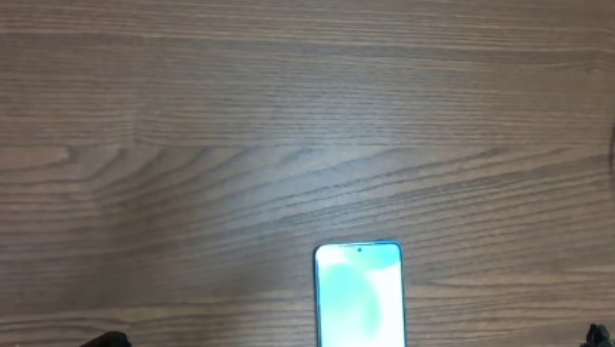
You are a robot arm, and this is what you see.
**Question:** how far past the surface at (0, 339) is the surface at (547, 163), depth-wise
**Answer:** It's 3.0 in farther away.

**Question:** I'm wondering how far the surface at (314, 242) is from the surface at (120, 126).
**Answer:** I get 7.0 in.

**Question:** Estimate the camera's range to the surface at (86, 46).
**Answer:** That's 15.2 in.

**Question:** I'd like the distance from the camera to the surface at (314, 242).
**Answer:** The surface at (314, 242) sits about 15.5 in away.

**Question:** Kindly provide the distance between the surface at (547, 163) and the surface at (521, 204).
**Answer:** Close to 2.0 in.

**Question:** If you stretched a string from the surface at (0, 339) straight to the surface at (86, 46), how long would it be?
**Answer:** Best guess: 8.9 in.

**Question:** What's the depth to the surface at (424, 207)?
**Answer:** Somewhere near 16.1 in.

